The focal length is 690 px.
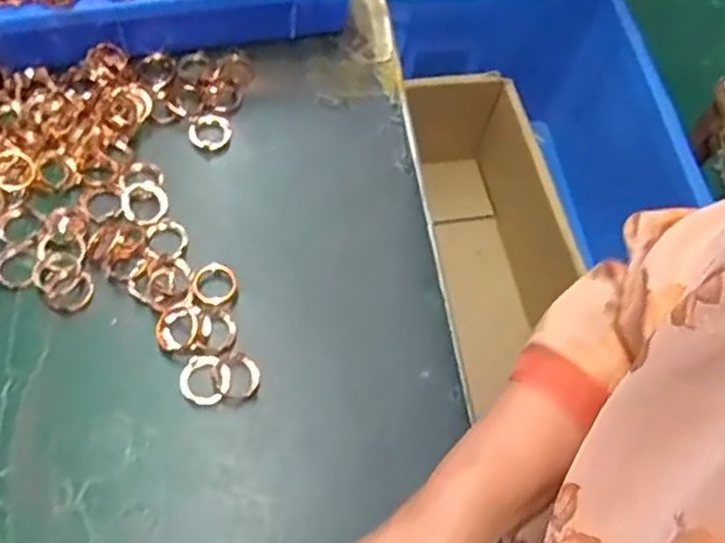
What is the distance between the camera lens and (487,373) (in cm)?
85.8

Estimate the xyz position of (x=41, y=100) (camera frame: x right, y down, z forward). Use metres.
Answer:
(-0.219, -0.117, 0.474)

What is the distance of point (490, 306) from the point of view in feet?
2.906

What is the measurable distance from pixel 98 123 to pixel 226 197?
0.098m

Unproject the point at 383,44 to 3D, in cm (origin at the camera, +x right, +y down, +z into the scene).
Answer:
(1.6, -18.0, 55.1)

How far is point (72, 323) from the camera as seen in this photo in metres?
0.416

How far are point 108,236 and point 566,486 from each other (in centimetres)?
30.6

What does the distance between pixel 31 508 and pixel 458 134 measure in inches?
26.76

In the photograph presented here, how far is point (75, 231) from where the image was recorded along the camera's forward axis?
1.423 feet

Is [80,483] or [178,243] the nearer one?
[80,483]

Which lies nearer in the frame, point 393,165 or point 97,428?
point 97,428

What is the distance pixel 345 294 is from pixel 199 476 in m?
0.143

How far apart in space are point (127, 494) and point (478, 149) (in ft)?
2.250

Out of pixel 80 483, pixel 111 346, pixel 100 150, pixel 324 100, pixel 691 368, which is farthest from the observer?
pixel 324 100

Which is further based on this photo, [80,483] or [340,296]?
[340,296]

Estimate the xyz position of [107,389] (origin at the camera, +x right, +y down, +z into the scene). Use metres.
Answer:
(-0.147, 0.068, 0.401)

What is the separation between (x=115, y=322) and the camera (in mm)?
421

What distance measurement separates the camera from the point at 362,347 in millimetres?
434

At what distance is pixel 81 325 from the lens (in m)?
0.416

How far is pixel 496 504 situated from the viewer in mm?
301

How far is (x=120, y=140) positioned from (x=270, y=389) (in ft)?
0.668

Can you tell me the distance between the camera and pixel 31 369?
39.8 centimetres

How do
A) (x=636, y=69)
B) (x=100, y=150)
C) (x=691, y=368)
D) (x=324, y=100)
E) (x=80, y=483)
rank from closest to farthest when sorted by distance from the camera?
(x=691, y=368) < (x=80, y=483) < (x=100, y=150) < (x=324, y=100) < (x=636, y=69)
